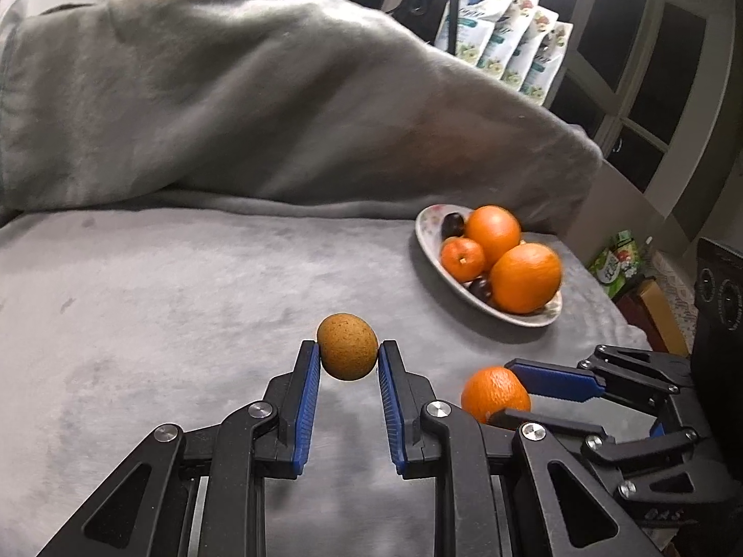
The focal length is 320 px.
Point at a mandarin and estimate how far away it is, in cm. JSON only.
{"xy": [495, 393], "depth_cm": 12.3}
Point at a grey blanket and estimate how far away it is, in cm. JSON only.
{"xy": [151, 287], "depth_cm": 18.9}
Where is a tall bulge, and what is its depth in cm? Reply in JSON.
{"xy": [253, 98], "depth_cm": 21.3}
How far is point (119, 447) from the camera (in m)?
0.109
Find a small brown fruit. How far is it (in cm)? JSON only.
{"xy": [346, 346], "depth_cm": 11.6}
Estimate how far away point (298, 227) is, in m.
0.288
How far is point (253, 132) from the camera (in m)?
0.240
